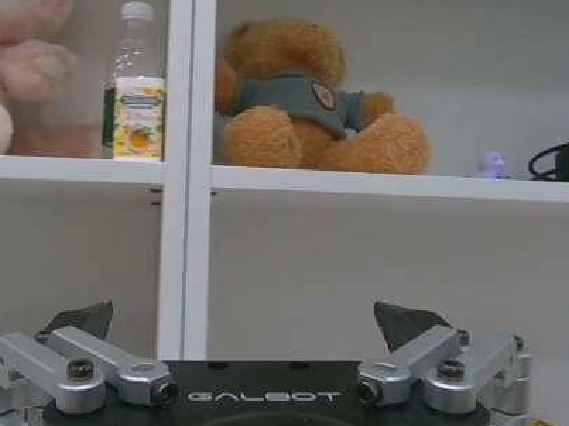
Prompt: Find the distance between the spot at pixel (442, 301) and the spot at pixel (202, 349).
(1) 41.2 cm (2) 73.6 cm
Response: 1

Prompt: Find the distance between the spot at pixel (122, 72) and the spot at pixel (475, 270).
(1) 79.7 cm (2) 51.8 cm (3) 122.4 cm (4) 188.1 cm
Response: 2

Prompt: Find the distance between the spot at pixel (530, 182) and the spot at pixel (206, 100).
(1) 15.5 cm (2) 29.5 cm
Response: 2

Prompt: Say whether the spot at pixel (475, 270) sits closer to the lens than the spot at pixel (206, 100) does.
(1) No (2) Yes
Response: 1

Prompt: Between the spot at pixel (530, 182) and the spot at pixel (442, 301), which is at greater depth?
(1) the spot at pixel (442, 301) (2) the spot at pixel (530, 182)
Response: 1

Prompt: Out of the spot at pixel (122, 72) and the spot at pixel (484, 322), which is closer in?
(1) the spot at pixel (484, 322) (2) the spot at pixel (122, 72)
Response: 2

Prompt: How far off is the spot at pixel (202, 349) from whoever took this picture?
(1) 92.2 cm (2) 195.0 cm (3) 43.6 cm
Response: 3

